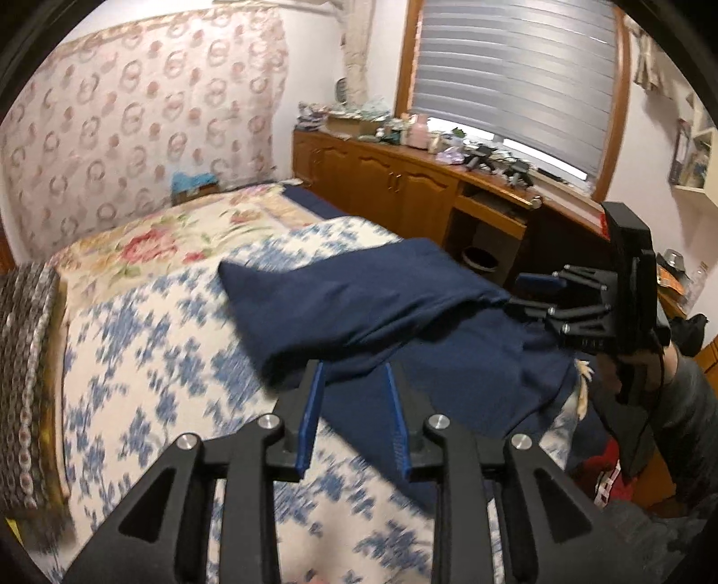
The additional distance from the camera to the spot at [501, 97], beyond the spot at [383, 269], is 78 cm.
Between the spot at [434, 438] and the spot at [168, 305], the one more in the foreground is the spot at [434, 438].
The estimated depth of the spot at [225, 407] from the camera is 20 cm.
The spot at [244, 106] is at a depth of 153 cm.
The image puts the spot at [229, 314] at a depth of 29 cm.
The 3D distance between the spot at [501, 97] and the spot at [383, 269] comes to 163 cm.
